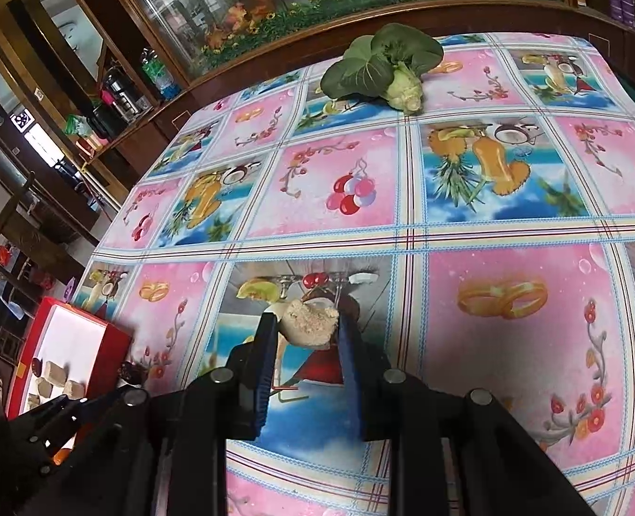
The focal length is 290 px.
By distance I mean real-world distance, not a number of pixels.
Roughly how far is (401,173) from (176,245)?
9.00 inches

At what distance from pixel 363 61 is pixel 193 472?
13.26 inches

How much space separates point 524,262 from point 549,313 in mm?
34

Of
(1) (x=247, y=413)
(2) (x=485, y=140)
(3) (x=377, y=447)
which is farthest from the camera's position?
(2) (x=485, y=140)

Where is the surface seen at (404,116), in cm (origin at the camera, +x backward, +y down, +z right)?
(-25.6, -14.1, 8.9)

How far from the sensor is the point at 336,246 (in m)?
0.195

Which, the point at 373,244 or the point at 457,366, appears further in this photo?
the point at 373,244

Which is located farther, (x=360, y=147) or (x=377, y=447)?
(x=360, y=147)

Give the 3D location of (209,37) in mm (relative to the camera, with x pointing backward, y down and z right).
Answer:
(-959, -997, -480)

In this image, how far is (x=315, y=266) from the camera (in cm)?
19.3

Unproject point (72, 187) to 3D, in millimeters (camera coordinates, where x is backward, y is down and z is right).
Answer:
(-2535, -850, -3024)

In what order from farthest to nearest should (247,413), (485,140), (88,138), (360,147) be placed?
1. (88,138)
2. (360,147)
3. (485,140)
4. (247,413)

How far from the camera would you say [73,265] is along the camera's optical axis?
885 mm

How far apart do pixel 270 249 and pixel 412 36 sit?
0.255 m

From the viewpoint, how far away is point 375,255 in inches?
7.07

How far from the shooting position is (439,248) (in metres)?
0.164

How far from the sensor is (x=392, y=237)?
7.17 inches

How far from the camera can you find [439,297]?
147 millimetres

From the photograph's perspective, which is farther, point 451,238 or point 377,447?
point 451,238

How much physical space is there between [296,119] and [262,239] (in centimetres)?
19.5

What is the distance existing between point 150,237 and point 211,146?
174mm

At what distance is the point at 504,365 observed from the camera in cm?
11.3

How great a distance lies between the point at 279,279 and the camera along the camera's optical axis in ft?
0.650
